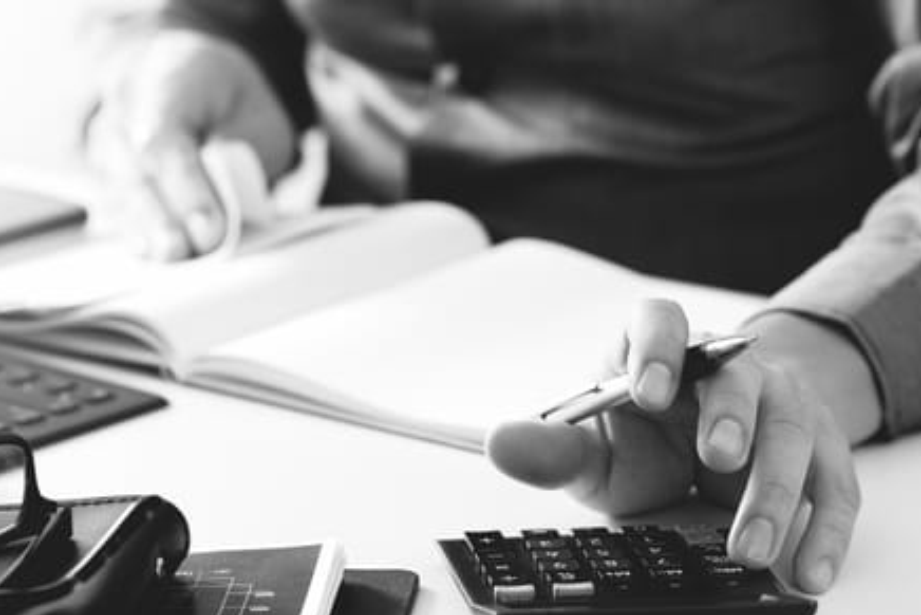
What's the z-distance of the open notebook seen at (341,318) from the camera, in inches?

roughly 37.8 in

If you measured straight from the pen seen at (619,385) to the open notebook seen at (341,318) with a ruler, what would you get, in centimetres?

roughly 24.2 cm

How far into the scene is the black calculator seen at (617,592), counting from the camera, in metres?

roughly 0.690 m

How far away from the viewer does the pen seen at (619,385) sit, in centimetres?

roughly 74.1 cm

